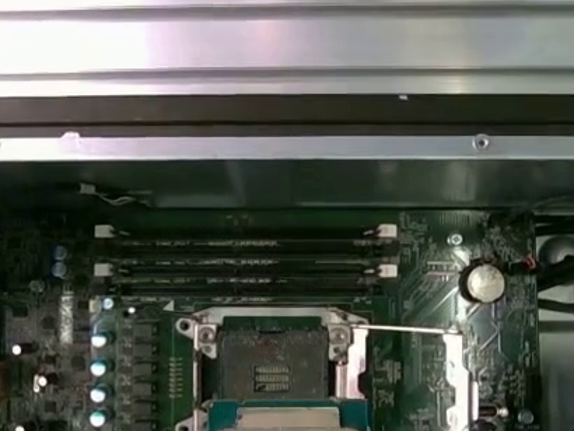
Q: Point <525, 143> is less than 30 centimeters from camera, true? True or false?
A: True.
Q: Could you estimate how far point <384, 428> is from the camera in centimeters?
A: 29.1 centimeters.
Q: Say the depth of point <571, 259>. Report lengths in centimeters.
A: 31.6 centimeters.
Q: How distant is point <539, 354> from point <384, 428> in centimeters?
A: 9.8 centimeters.
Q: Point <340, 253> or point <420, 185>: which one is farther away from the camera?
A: Point <340, 253>.
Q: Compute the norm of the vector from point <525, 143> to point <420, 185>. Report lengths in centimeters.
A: 9.5 centimeters.
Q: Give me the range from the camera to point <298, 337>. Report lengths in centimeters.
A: 29.3 centimeters.
